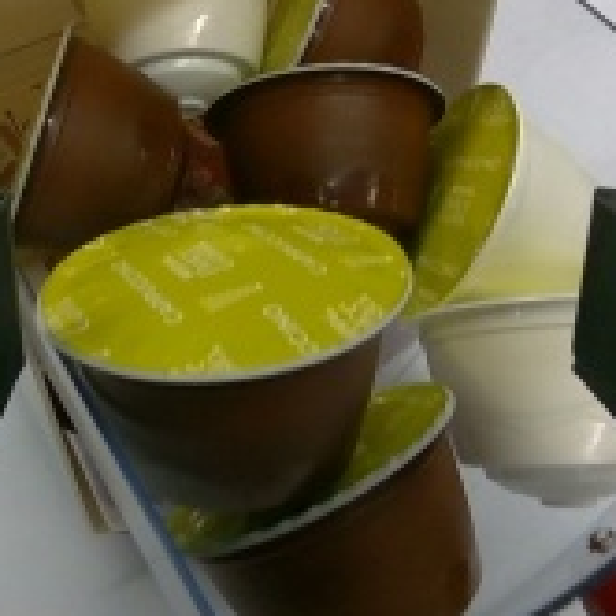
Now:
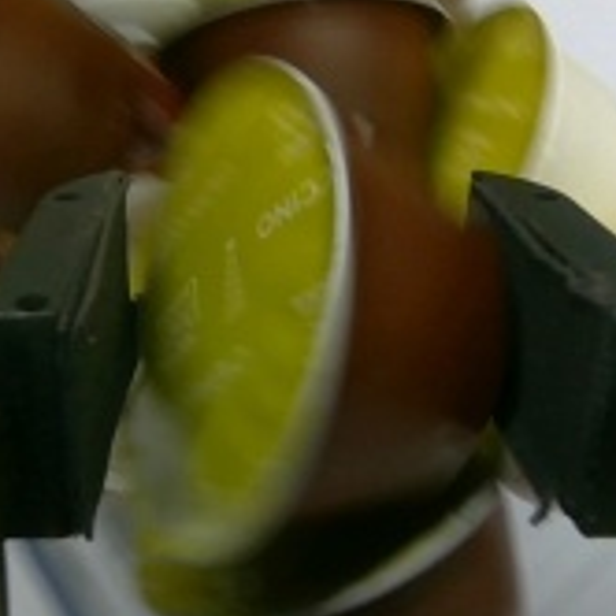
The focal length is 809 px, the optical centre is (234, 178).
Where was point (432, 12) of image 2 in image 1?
[433, 95]
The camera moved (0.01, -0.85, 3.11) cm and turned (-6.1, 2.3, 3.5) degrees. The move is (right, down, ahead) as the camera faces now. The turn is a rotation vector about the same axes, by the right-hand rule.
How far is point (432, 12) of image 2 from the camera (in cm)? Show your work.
Match in image 1: (433, 95)
Lens distortion: small
With the camera's turn undone = (433, 95) rotated by (6.1, -2.3, -3.5) degrees = (394, -3)
Parallax in x = 394 - 432 = -38 px
Pixels from centre = 394 - 234 = 160 px
Depth = (focal length * move right - pixels from centre * move ahead) / parallax = (809 * 0.01 - 160 * 3.11) / (-38) = (8.09 - 497.6) / (-38) = -489.51 / (-38) = 12.9 cm
